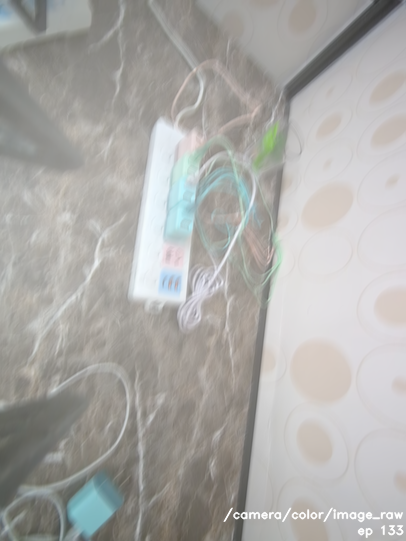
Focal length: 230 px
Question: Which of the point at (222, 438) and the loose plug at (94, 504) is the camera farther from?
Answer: The point at (222, 438), it's more distant.

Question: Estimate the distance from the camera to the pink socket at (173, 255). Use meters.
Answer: Depth: 0.354m.

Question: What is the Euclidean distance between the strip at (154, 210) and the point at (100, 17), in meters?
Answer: Around 0.342m, point to point.

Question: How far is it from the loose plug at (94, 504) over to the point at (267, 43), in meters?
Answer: My estimate is 0.989m.

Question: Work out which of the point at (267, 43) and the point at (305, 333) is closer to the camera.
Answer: I'd say the point at (305, 333).

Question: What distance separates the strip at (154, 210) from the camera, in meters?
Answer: Somewhere near 0.350m.

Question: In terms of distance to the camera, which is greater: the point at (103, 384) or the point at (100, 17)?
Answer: Farther: the point at (100, 17)

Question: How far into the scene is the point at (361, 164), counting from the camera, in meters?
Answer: Depth: 0.464m.

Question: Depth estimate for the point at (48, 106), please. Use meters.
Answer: The camera is 0.326m from the point at (48, 106).

